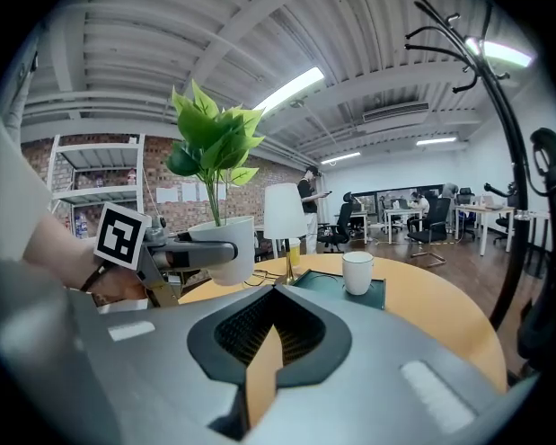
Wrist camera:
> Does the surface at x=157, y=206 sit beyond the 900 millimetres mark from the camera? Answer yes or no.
Yes.
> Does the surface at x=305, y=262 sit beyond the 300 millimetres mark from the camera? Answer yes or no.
Yes.
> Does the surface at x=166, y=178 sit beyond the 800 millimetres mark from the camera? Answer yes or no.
Yes.
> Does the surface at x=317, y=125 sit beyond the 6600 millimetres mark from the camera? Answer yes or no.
No.
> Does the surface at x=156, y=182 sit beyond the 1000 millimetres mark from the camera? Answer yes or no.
Yes.
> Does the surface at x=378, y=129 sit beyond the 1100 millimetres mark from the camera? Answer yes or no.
Yes.
